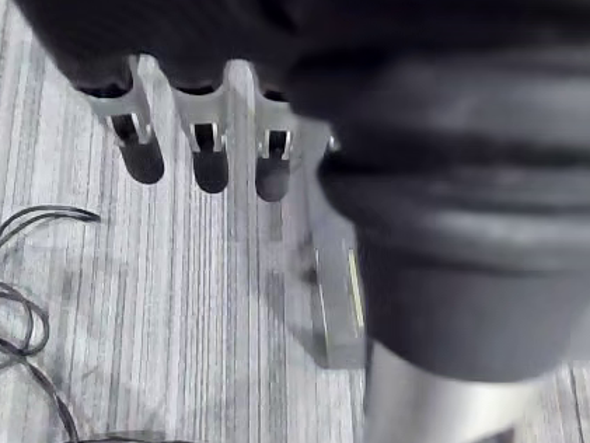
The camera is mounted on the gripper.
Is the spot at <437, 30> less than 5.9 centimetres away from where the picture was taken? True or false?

True.

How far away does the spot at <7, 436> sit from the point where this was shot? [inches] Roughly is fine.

Around 19 inches.

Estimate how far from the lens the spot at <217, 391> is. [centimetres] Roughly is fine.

It's 57 centimetres away.

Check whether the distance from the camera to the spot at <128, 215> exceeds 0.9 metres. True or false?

False.

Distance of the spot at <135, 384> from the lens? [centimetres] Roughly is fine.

I'd estimate 54 centimetres.

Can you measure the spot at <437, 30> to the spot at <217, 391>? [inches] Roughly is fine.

Looks like 23 inches.

